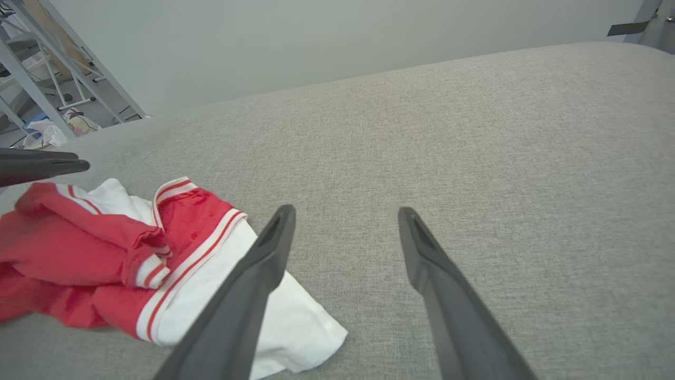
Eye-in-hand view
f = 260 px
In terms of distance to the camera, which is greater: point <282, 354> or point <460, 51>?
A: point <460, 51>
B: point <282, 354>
A: point <460, 51>
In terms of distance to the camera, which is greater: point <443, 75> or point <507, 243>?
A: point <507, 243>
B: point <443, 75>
B: point <443, 75>
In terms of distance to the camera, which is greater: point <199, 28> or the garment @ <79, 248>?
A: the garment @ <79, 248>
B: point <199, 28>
B: point <199, 28>
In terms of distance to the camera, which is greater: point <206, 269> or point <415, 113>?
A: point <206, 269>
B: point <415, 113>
B: point <415, 113>
